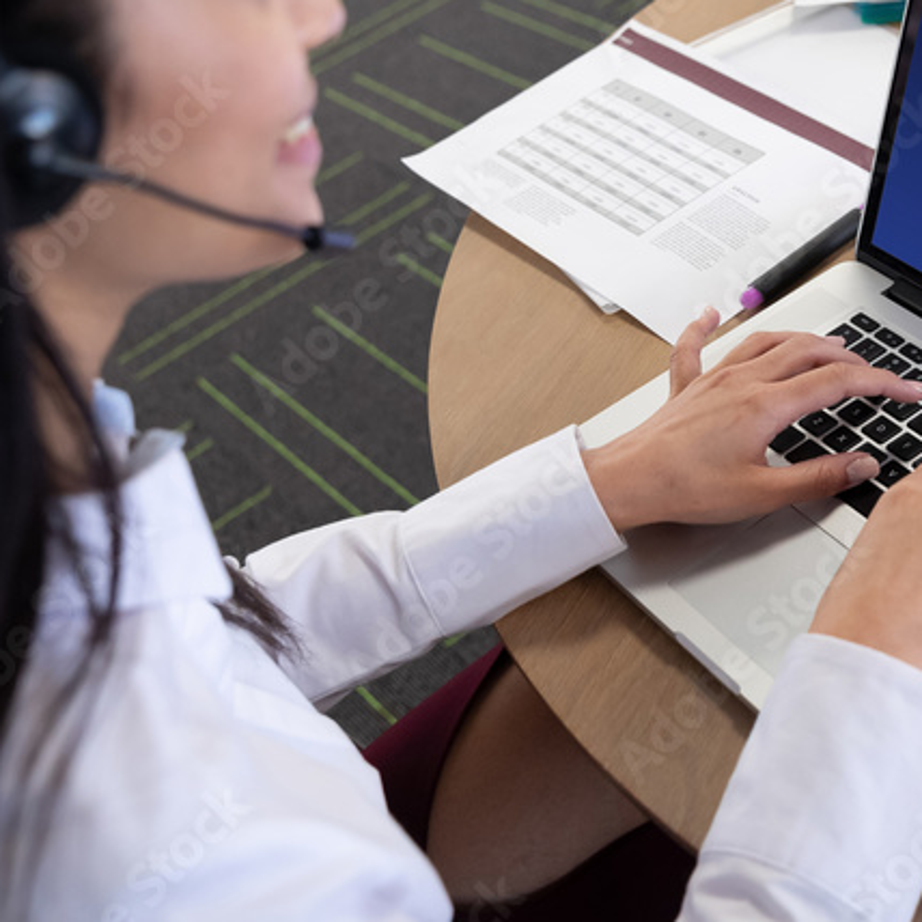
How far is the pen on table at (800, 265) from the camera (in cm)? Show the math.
Edges: (744, 306), (861, 214)
Physical size ≈ 10.1 cm
Apparent size = √((861 − 744)² + (306 − 214)²) = 149 px
Focal length ≈ 1460 px
Depth = focal length × physical size ÷ apparent size = 1460 × 10.1 ÷ 149 = 99.0 cm
